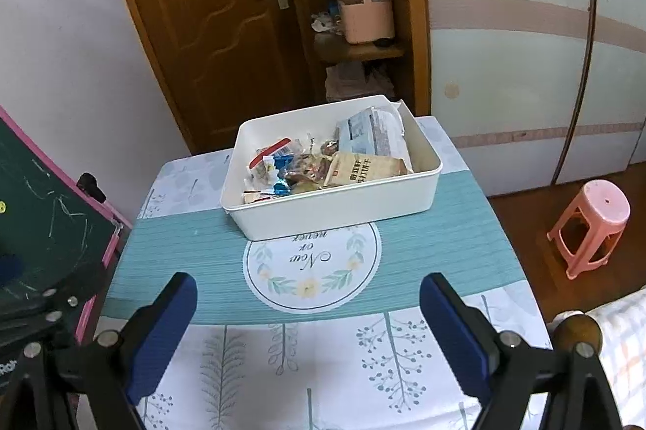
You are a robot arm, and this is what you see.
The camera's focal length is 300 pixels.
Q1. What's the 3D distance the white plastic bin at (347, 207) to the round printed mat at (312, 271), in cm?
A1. around 10 cm

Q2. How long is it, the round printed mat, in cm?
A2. around 19 cm

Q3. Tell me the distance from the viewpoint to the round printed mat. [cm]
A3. around 40 cm

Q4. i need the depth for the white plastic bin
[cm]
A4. around 41 cm

